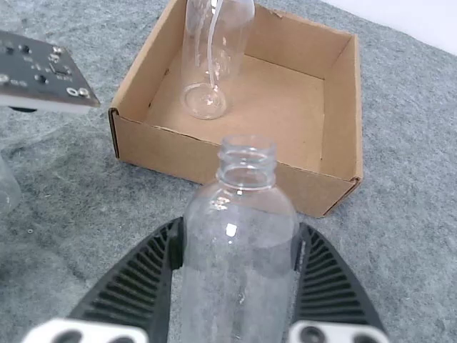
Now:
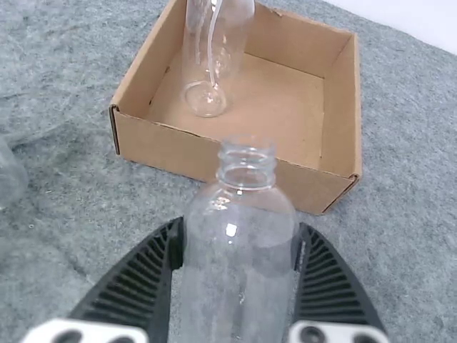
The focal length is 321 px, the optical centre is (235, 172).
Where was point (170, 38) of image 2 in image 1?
[169, 40]
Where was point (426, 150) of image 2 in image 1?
[427, 151]
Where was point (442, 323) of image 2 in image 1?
[443, 326]
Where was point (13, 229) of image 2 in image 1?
[12, 234]
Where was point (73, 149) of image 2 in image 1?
[72, 152]
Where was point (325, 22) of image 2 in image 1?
[325, 23]
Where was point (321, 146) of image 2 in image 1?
[322, 148]
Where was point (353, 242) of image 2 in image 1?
[354, 245]
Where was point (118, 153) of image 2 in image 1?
[117, 156]
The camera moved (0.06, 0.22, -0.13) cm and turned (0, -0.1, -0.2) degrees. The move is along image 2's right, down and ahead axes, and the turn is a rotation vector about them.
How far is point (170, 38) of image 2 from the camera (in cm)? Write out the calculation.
Same point in image 1: (169, 40)
Lens distortion: small
Corrected for the turn = (169, 40) rotated by (0, 0.1, 0.2) degrees = (170, 40)
Shift in y = 40 - 38 = 2 px, too small to triangulate
Depth by eye ~ 26.3 cm
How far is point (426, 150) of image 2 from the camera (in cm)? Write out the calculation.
Same point in image 1: (427, 151)
Lens distortion: small
Corrected for the turn = (427, 151) rotated by (0, 0.1, 0.2) degrees = (428, 152)
Shift in x = 428 - 426 = 2 px, too small to triangulate
Depth by eye ~ 30.1 cm
